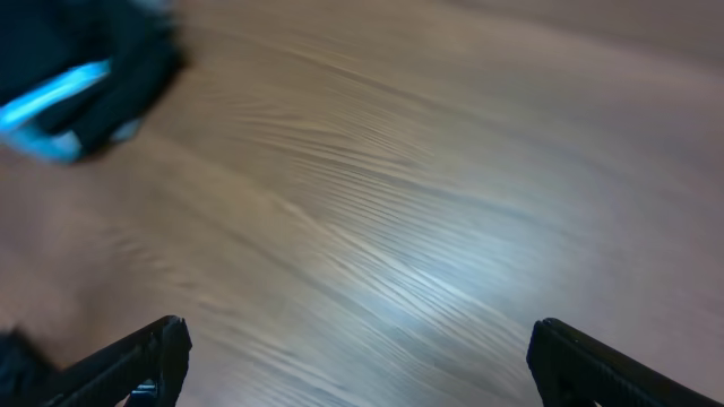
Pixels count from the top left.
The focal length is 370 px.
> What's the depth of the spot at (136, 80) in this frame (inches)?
22.2 inches
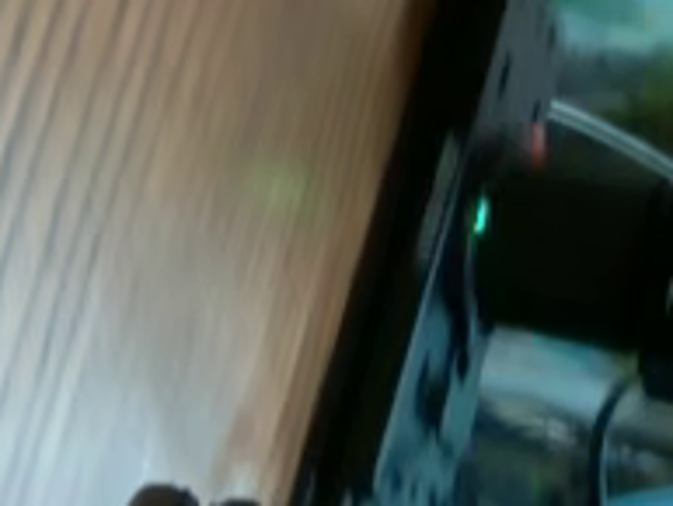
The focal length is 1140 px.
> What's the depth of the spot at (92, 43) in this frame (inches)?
10.0 inches
